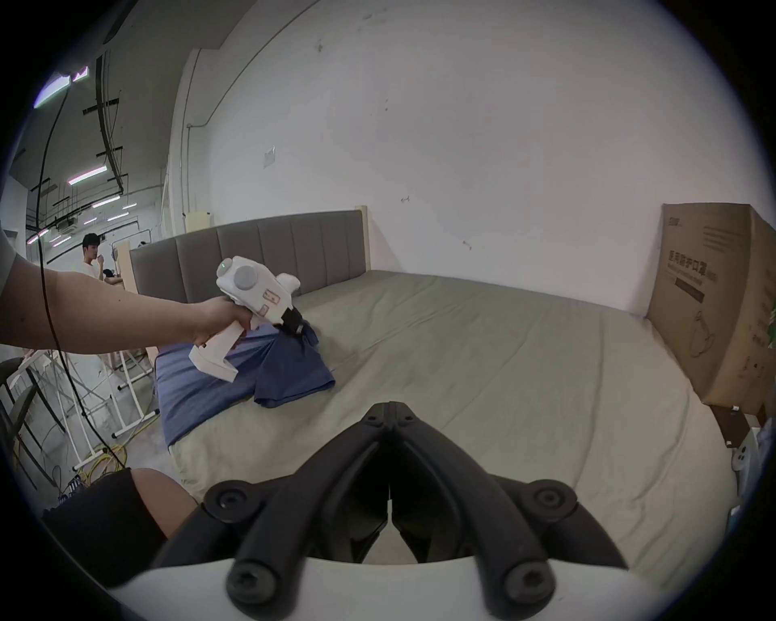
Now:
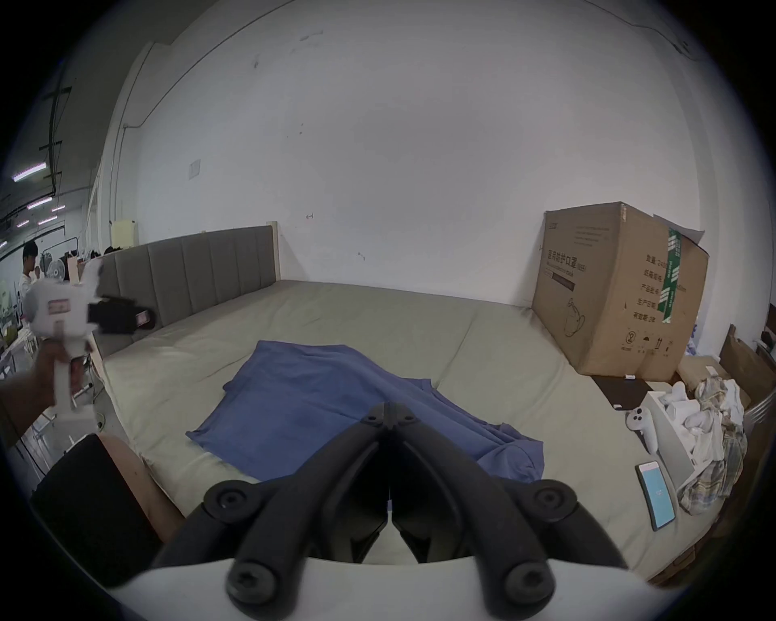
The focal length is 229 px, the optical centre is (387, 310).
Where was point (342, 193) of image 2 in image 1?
[442, 172]
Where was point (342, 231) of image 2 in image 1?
[444, 216]
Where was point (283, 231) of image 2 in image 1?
[373, 216]
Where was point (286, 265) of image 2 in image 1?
[377, 254]
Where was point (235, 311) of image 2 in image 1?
[323, 305]
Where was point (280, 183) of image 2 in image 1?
[367, 164]
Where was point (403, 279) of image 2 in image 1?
[515, 273]
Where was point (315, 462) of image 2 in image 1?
on the gripper
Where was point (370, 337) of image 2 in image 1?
[501, 348]
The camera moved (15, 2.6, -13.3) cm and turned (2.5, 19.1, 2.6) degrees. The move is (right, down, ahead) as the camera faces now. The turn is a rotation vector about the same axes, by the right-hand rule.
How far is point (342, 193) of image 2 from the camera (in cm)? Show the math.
In image 1: (442, 172)
Lens distortion: too large to triangulate
Estimated depth ≈ 113.6 cm
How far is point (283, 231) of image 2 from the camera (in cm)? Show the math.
In image 1: (373, 216)
Lens distortion: too large to triangulate
Estimated depth ≈ 131.2 cm
